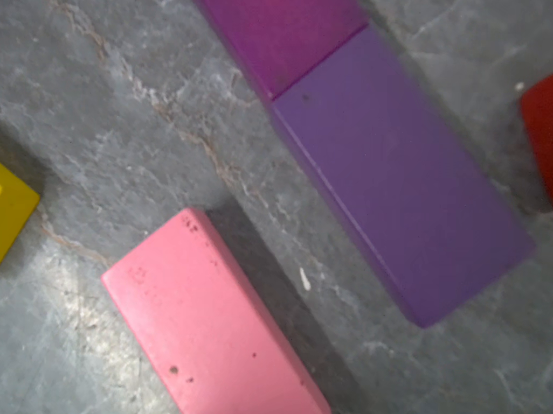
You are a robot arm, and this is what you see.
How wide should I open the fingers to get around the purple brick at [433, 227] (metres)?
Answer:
It's about 0.031 metres across.
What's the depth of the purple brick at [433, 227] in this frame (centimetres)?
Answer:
Maybe 8.0 centimetres.
